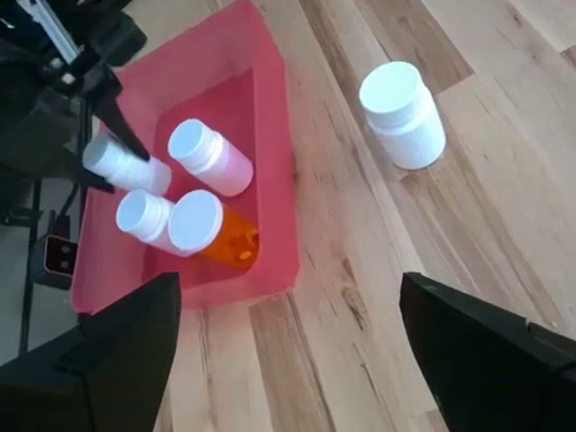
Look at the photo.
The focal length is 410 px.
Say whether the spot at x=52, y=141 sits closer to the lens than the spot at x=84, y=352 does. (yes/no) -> No
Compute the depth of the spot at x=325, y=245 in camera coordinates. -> The camera is 30.5 cm from the spot at x=325, y=245.
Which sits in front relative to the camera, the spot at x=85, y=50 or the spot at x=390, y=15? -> The spot at x=85, y=50 is nearer the lens.
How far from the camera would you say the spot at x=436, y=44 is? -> The spot at x=436, y=44 sits about 32.2 cm away.
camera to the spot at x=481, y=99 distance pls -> Around 28.8 cm.
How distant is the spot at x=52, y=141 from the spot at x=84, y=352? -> I get 22.5 cm.
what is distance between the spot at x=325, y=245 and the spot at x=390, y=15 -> About 20.7 cm, straight-line.
